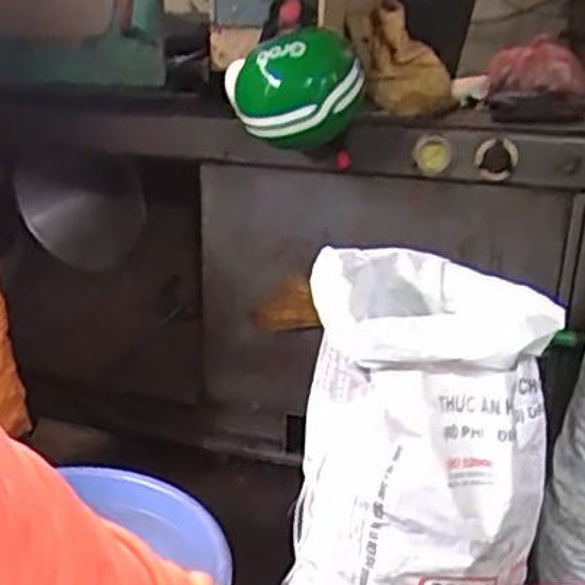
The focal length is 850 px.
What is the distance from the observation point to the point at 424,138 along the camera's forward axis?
5.818 ft

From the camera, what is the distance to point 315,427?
1.384 meters

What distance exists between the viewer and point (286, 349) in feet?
6.603

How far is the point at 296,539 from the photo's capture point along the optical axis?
1447 mm

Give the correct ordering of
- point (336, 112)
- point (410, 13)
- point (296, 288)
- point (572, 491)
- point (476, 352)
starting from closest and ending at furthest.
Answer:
point (476, 352) → point (572, 491) → point (336, 112) → point (296, 288) → point (410, 13)

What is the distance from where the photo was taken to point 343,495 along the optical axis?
1.359 meters

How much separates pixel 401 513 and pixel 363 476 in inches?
3.23

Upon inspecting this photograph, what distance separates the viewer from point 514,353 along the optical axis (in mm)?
1239

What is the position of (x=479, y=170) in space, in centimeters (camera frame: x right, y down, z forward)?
(37.8, -24.5, 178.5)

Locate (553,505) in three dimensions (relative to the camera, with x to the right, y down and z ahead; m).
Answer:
(0.459, 0.377, 1.504)

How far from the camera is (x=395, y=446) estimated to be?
4.164 feet

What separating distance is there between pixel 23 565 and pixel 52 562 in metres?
0.015

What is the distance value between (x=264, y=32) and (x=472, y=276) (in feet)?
2.473

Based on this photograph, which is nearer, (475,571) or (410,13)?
(475,571)

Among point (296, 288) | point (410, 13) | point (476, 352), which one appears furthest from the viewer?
point (410, 13)

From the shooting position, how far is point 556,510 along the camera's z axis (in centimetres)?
148.3

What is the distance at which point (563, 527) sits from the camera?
4.792ft

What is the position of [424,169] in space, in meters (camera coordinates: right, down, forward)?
(0.273, -0.254, 1.820)

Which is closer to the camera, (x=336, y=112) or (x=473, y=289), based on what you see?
(x=473, y=289)

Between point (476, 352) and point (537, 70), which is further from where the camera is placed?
point (537, 70)

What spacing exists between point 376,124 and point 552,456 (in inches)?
31.57

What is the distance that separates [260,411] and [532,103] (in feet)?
3.090

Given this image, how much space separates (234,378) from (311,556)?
2.591ft
